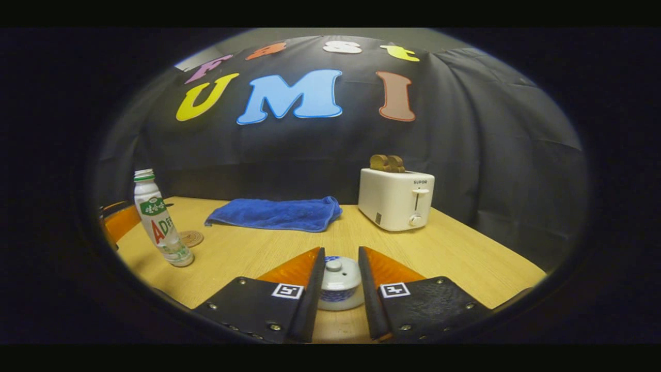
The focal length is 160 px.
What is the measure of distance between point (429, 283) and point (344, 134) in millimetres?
528

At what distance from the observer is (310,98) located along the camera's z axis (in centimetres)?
43.8

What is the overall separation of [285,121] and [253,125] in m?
0.134

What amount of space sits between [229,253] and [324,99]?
23.10 inches

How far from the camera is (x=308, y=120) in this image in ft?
1.543

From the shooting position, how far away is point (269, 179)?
552 millimetres

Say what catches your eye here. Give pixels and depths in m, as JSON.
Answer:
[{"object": "teapot", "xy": [338, 284], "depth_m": 0.109}]

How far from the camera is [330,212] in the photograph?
0.435 metres

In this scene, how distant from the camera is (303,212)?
1.385 feet

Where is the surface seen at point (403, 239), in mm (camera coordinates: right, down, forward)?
(165, 108, 319)

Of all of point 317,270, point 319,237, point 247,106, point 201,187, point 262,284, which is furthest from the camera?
point 201,187

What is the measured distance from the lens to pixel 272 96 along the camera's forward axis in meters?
0.422

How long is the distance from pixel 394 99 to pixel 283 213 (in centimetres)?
61.2

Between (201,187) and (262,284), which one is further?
(201,187)

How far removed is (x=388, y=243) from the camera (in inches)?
12.17

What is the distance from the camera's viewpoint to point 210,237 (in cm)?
28.8

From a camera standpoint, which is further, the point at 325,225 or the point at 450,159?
the point at 450,159

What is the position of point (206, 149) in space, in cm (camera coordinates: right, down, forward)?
(-58.3, -25.9, 49.9)
